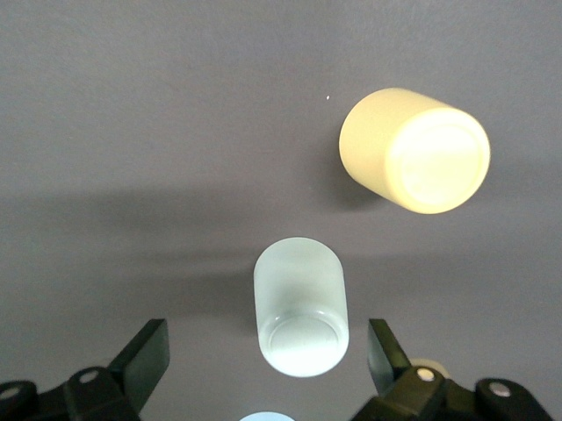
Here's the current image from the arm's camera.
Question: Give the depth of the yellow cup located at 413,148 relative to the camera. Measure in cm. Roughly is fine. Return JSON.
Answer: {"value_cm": 17}

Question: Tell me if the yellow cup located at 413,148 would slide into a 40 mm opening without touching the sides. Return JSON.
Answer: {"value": false}

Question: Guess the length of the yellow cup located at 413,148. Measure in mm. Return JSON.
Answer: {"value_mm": 97}

